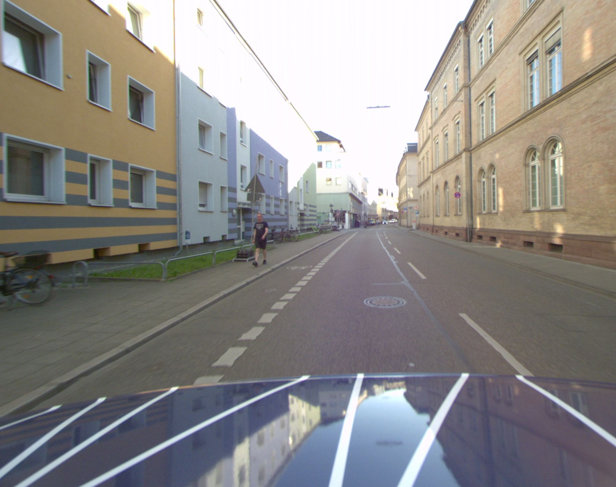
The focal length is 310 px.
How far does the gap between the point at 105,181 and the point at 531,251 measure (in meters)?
15.1

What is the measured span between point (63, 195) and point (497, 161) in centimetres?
1692

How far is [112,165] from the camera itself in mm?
10036

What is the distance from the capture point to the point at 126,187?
10.7 meters

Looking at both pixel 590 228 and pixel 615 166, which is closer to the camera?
pixel 615 166

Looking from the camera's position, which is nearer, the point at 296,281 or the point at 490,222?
the point at 296,281

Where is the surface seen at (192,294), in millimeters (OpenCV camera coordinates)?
(-2463, 1104, 7626)

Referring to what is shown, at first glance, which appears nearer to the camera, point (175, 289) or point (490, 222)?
point (175, 289)

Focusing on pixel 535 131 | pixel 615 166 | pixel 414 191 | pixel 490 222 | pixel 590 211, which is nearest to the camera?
pixel 615 166

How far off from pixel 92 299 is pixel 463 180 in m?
19.4

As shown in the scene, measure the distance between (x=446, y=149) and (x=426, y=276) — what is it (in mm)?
18928

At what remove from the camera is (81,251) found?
30.2 feet

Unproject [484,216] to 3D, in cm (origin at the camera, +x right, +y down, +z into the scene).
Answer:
(1032, -153, 1638)

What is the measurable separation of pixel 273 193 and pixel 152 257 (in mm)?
12979

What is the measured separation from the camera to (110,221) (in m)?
10.1

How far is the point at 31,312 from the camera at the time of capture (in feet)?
21.5

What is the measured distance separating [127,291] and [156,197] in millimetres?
4909

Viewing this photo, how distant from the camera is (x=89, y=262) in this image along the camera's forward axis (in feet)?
30.9

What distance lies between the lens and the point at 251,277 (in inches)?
376

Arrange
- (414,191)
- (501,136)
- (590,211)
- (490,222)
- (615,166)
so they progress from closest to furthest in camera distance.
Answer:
(615,166) < (590,211) < (501,136) < (490,222) < (414,191)

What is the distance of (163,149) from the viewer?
40.4ft

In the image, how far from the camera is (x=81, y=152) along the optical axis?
9071 mm

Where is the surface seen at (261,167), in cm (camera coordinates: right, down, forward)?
(-300, -539, 2237)
